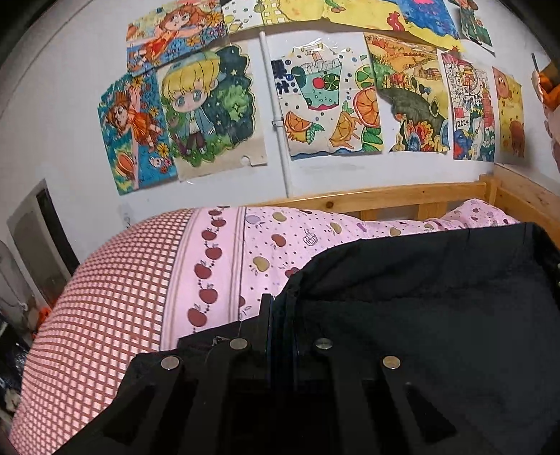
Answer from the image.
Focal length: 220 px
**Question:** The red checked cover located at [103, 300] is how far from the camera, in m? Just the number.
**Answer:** 0.163

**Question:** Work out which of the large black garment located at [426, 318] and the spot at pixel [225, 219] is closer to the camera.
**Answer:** large black garment located at [426, 318]

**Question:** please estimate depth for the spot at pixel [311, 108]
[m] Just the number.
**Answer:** 0.505

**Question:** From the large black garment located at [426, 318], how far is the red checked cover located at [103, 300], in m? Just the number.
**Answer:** 0.306

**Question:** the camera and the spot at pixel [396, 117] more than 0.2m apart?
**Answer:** Yep.

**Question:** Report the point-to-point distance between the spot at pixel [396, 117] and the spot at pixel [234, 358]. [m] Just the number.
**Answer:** 0.663

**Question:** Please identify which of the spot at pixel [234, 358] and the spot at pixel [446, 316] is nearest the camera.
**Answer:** spot at pixel [234, 358]

